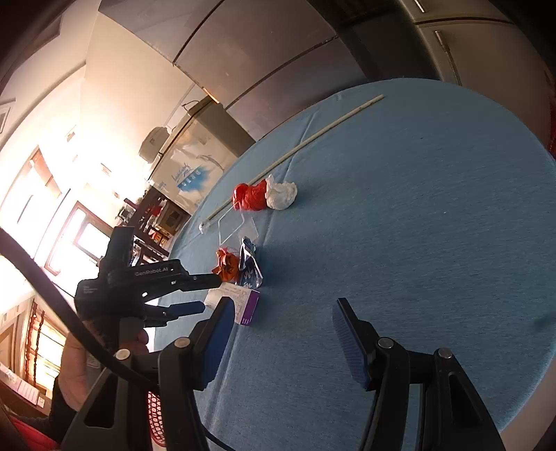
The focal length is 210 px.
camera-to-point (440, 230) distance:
0.154 metres.
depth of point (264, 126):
0.767 metres.
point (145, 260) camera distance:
2.382 metres.
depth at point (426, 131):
0.218 metres.
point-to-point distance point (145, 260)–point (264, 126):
2.442 metres.
